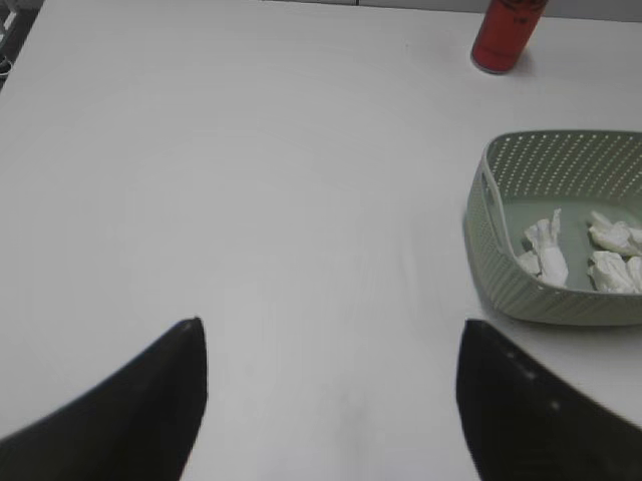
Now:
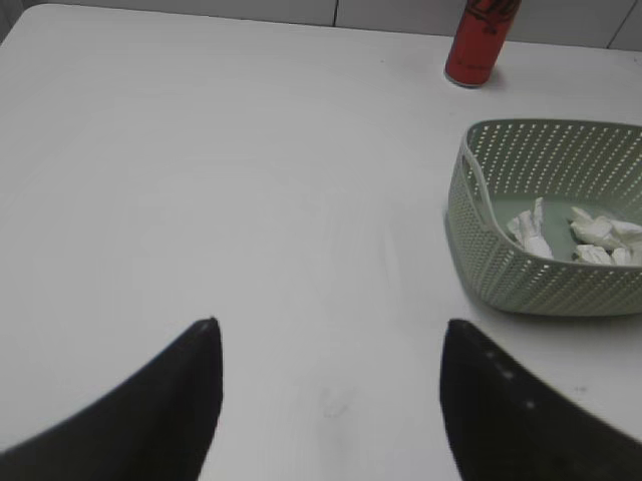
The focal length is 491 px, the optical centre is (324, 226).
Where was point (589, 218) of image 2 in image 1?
[608, 224]
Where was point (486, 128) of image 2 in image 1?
[507, 140]
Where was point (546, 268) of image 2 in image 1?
[557, 293]
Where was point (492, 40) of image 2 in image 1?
[521, 29]
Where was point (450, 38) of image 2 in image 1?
[480, 17]
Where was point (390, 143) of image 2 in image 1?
[413, 140]
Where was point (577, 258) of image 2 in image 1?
[592, 265]
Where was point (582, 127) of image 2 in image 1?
[606, 136]
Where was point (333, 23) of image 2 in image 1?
[357, 2]
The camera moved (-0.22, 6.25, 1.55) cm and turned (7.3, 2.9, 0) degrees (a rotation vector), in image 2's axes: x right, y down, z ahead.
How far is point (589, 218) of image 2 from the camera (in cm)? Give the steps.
Same point in image 1: (608, 224)
Lens distortion: small
Without the rotation = (608, 224) rotated by (-7.3, -2.9, 0) degrees = (578, 286)
Parallax in y = 286 - 218 = 68 px
Pixels from centre = 286 - 226 = 60 px
Depth = (focal length * move down - pixels from centre * move ahead) / parallax = (491 * 6.25 - 60 * 1.55) / 68 = (3068.75 - 93) / 68 = 2975.75 / 68 = 43.8 cm
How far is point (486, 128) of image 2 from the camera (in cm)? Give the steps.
Same point in image 1: (507, 140)
Lens distortion: small
Without the rotation = (507, 140) rotated by (-7.3, -2.9, 0) degrees = (477, 204)
Parallax in y = 204 - 128 = 76 px
Pixels from centre = 204 - 226 = -22 px
Depth = (focal length * move down - pixels from centre * move ahead) / parallax = (491 * 6.25 - (-22) * 1.55) / 76 = (3068.75 - (-34.1)) / 76 = 3102.85 / 76 = 40.8 cm
